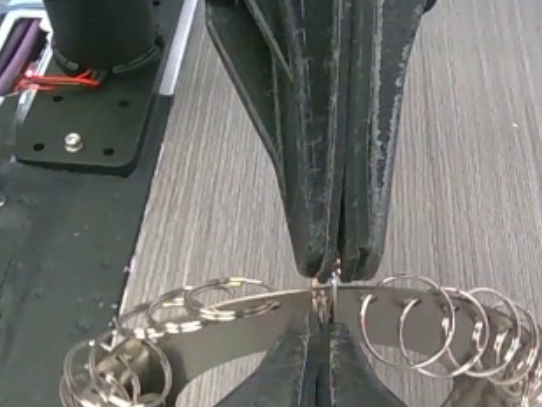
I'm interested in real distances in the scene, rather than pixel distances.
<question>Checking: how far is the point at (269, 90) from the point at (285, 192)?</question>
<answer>27 mm.</answer>
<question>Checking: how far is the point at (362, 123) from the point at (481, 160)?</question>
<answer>298 mm.</answer>
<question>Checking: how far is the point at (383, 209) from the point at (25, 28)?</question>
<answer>419 mm.</answer>
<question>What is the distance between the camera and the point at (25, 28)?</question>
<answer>488 mm.</answer>
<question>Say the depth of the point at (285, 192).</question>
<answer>148 mm.</answer>
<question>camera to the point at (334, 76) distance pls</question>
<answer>126 mm.</answer>
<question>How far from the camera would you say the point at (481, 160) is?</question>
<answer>405 mm.</answer>
